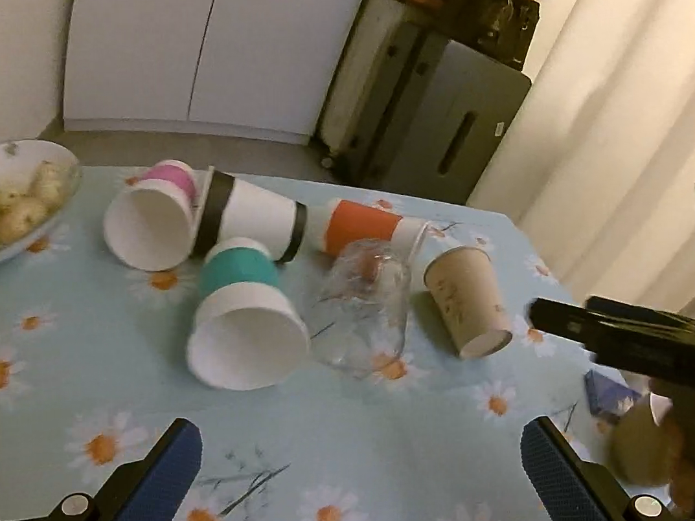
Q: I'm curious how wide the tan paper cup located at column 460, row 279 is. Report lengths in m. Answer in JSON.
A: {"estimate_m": 0.057}
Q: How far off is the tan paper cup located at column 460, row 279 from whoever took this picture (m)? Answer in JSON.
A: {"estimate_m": 0.349}
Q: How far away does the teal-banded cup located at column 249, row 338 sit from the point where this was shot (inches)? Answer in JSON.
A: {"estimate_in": 9.3}
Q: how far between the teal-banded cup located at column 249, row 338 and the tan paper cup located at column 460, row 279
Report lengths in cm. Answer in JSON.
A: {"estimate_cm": 19.7}
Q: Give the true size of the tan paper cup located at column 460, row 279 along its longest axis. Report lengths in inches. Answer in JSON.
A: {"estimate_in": 4.0}
